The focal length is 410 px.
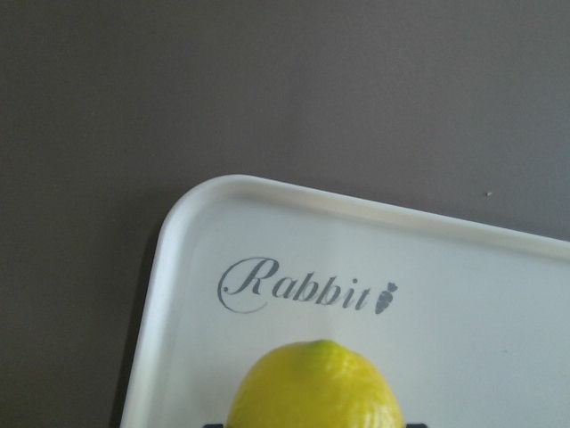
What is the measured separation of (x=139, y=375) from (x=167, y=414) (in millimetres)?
24

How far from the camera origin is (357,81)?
21.1 centimetres

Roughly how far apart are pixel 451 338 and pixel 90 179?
19.4 cm

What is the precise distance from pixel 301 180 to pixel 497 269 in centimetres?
11.6

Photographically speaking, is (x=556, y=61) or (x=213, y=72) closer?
(x=213, y=72)

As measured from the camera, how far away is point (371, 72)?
21.3 cm

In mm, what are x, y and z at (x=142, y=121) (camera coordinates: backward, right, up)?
(-191, -66, 44)

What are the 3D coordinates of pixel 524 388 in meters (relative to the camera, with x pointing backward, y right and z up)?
(-0.222, 0.128, -0.092)

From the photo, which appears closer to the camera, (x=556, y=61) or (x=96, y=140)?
(x=96, y=140)

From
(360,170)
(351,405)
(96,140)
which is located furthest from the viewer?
(360,170)

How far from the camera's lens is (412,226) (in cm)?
21.1

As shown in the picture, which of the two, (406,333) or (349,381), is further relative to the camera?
(406,333)

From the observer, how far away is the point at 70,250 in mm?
185

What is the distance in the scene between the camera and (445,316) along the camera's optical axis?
21.5cm

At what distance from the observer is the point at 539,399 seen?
223 millimetres

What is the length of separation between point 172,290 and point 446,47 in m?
0.187

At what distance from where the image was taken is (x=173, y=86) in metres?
0.194

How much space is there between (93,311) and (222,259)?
61mm

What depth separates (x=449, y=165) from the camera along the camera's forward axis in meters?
0.219

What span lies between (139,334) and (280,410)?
80 millimetres

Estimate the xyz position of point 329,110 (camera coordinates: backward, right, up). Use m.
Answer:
(-0.208, 0.022, 0.053)

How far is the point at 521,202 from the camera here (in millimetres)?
225

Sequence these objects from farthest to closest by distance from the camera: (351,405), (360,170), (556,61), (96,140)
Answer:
(556,61)
(360,170)
(96,140)
(351,405)
